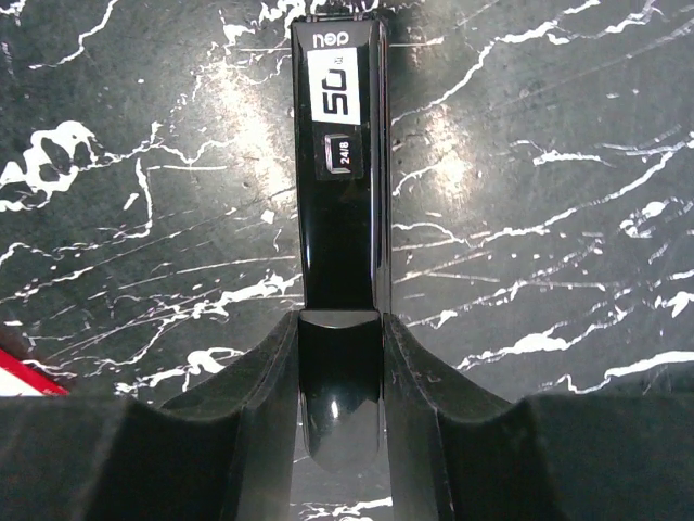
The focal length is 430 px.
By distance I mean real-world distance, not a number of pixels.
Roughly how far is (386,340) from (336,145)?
5.5cm

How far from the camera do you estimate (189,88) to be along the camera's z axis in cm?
17.2

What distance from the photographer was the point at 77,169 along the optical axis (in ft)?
0.629

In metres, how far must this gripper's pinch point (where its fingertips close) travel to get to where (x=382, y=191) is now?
0.050

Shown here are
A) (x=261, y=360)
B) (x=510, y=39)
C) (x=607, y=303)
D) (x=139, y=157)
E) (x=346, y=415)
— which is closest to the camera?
(x=261, y=360)

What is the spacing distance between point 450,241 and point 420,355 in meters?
0.108

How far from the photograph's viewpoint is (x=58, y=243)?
0.692 feet

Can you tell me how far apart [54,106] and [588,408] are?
0.219m

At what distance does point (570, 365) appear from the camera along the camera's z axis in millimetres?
232

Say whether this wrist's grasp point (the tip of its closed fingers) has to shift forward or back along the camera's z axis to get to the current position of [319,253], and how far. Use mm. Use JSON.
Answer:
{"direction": "back", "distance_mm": 24}

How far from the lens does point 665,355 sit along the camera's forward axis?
0.226 meters

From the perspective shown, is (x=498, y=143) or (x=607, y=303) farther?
(x=607, y=303)

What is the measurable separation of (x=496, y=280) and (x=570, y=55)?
0.101 m

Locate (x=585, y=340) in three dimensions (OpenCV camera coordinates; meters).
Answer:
(0.126, 0.040, 0.224)

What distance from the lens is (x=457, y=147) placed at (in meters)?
0.179

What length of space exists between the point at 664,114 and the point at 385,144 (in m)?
0.126

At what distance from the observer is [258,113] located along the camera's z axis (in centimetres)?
17.6

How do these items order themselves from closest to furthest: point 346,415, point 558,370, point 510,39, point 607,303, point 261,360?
point 261,360 < point 346,415 < point 510,39 < point 607,303 < point 558,370

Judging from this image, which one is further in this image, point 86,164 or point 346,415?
point 86,164

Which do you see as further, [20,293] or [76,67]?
[20,293]

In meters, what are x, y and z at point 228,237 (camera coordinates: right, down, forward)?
(-0.057, -0.013, 0.205)

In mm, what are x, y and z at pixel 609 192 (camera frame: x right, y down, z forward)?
(115, -32, 185)

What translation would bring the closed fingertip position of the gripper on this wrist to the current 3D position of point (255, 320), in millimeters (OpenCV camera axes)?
(-48, 10, 79)

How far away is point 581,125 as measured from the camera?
17.2cm

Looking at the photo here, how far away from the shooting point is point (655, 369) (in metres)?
0.231

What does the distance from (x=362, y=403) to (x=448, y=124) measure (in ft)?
0.377

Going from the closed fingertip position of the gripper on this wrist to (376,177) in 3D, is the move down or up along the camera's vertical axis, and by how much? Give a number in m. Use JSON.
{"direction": "up", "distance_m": 0.044}
